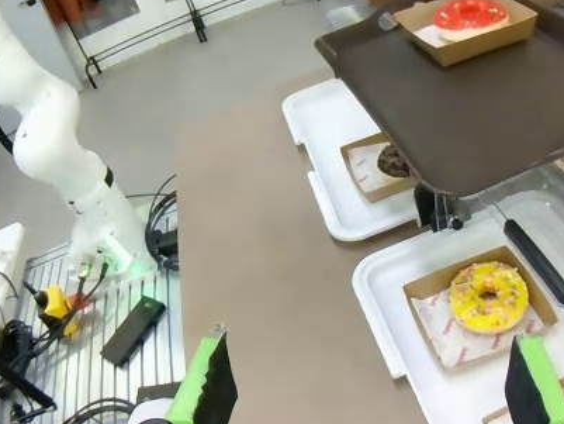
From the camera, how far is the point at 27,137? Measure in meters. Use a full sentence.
The estimated depth of the point at 27,137 from the camera is 0.839 m.
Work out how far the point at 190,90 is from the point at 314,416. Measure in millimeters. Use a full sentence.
The distance from the point at 190,90 to the point at 314,416 is 3033 mm.
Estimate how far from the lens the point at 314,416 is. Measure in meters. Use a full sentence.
From the viewpoint of this photo, the point at 314,416 is 0.553 m away.
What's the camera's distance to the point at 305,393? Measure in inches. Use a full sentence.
The z-distance from the camera to the point at 305,393 is 22.8 in.
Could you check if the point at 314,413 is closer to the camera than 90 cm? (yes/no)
Yes.
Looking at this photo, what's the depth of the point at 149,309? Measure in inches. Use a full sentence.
The z-distance from the camera to the point at 149,309 is 37.4 in.
